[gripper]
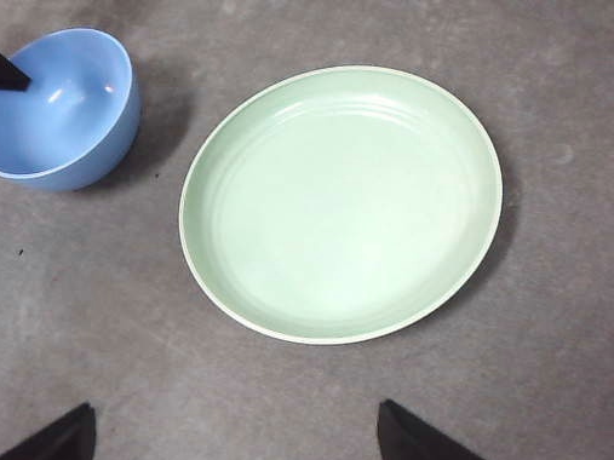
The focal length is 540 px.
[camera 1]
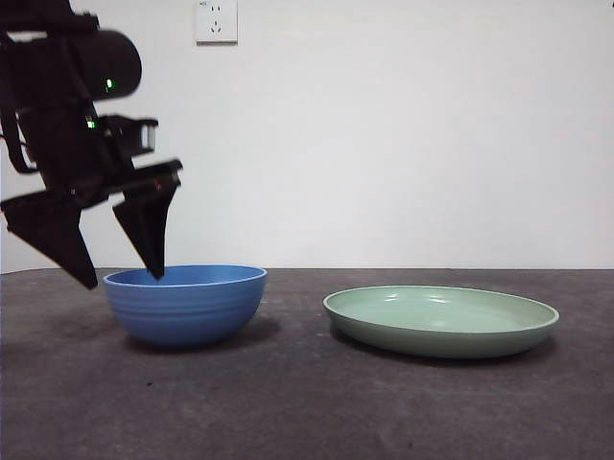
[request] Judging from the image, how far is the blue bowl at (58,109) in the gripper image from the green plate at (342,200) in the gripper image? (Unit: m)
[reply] It comes to 0.252m.
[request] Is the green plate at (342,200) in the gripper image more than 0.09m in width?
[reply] Yes
